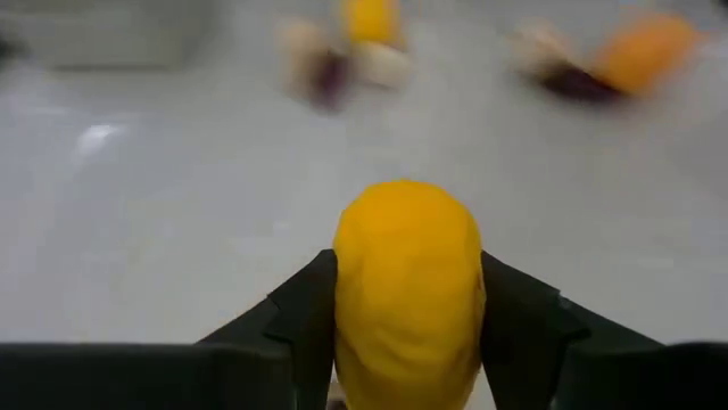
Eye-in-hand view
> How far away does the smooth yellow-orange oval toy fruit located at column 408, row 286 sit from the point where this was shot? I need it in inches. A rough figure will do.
About 3 inches
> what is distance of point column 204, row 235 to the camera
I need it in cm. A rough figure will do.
About 27 centimeters
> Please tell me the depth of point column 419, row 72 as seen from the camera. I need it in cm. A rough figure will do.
About 34 centimeters
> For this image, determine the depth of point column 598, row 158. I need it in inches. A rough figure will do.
About 11 inches
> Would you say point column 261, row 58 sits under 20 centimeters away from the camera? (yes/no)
No
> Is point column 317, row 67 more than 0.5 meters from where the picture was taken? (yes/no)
No
